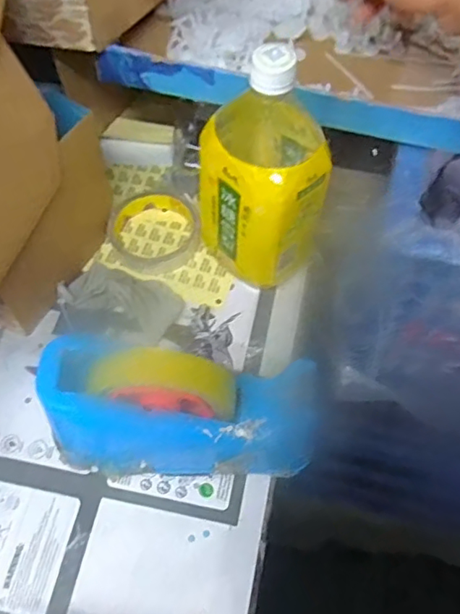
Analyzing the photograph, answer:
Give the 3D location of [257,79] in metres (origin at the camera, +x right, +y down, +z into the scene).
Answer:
(0.018, -0.147, 0.377)

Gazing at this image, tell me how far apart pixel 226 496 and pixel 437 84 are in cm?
40.9

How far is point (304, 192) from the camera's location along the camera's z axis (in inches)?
16.50

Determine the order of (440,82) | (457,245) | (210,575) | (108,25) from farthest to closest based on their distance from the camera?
(440,82) > (108,25) > (457,245) > (210,575)

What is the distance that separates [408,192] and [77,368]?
29.1cm

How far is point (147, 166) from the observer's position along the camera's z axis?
58.3 cm

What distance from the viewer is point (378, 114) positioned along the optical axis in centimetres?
45.8

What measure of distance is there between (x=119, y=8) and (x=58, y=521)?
417 mm

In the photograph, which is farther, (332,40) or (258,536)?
(332,40)

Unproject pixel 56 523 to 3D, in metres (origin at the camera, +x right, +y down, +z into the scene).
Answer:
(-0.135, 0.169, 0.396)

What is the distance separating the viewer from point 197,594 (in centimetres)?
37.0

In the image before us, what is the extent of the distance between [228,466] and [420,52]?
1.376 feet

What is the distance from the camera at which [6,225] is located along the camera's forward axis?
0.40m

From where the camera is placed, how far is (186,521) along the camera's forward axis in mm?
397

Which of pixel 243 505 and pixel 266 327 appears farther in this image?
pixel 266 327

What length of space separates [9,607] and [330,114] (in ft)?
1.50

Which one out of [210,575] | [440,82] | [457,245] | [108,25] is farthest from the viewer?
[440,82]

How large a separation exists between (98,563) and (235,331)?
22.8cm

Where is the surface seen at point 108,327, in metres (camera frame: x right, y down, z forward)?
(-0.110, 0.021, 0.484)

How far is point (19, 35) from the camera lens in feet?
1.55

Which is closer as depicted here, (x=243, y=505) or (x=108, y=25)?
(x=243, y=505)

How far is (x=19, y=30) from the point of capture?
0.47 m

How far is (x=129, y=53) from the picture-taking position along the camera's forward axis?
46.6cm
